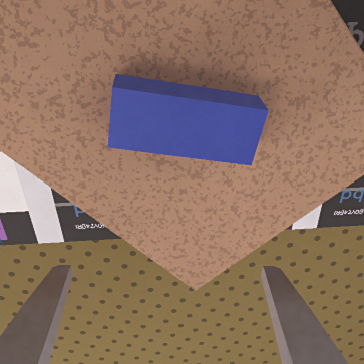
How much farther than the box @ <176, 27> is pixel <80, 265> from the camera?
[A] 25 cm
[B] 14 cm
[B] 14 cm
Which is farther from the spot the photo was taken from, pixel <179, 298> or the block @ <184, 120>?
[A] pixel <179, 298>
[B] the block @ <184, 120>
[A] pixel <179, 298>
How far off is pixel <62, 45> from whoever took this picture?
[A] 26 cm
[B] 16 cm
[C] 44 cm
[B] 16 cm
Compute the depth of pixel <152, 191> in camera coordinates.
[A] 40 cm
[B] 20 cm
[B] 20 cm
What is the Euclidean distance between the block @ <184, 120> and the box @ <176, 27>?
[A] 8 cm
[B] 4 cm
[B] 4 cm
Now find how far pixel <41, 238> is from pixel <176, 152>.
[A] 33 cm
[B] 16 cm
[B] 16 cm
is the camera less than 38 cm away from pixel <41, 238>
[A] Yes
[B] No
[A] Yes
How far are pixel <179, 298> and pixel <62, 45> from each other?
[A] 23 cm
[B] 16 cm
[A] 23 cm
